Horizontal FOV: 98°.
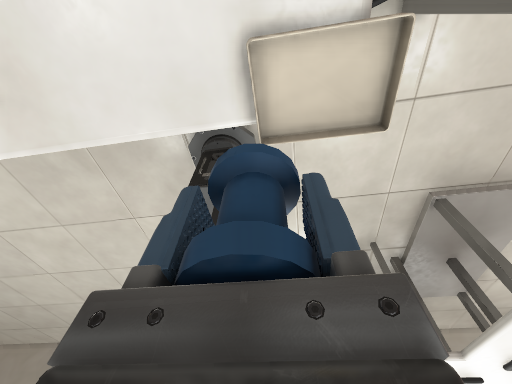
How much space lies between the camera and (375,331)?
0.05 metres

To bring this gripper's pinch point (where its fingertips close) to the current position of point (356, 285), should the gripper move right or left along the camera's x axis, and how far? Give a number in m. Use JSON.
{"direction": "right", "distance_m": 0.028}

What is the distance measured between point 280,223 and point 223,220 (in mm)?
25

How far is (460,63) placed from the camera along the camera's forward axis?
3.297 feet

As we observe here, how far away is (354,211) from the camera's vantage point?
1577 mm

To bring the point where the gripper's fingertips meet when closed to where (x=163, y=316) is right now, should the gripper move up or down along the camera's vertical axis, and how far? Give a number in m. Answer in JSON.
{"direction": "down", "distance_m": 0.026}

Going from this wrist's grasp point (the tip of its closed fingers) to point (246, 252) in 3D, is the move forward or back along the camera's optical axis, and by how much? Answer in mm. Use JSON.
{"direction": "back", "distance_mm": 63}

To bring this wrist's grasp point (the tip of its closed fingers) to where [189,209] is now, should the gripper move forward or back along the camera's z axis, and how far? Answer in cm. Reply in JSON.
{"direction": "back", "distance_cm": 2.4}

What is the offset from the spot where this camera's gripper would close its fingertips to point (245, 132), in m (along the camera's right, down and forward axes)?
(-0.055, -0.322, 1.049)

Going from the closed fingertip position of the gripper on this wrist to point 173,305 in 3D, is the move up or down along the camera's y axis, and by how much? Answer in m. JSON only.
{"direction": "down", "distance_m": 0.024}

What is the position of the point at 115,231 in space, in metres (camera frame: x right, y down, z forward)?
(-1.107, 0.311, 1.761)

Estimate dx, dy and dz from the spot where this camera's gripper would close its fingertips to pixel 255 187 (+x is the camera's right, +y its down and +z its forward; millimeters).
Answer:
(0, -10, -21)

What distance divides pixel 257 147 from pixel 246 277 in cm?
7.2

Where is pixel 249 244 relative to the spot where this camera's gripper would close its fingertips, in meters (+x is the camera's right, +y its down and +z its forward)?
(-0.001, 0.009, -0.061)

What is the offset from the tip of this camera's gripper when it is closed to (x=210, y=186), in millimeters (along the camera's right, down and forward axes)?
(-26, -11, 0)

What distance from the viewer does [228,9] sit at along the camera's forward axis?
0.31m

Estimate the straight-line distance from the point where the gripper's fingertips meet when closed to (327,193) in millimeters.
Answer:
45

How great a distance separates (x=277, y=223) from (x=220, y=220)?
0.085 feet

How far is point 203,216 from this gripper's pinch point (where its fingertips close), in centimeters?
3.0

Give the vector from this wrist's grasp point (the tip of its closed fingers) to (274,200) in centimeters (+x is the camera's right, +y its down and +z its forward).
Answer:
(1.0, -0.4, -2.4)
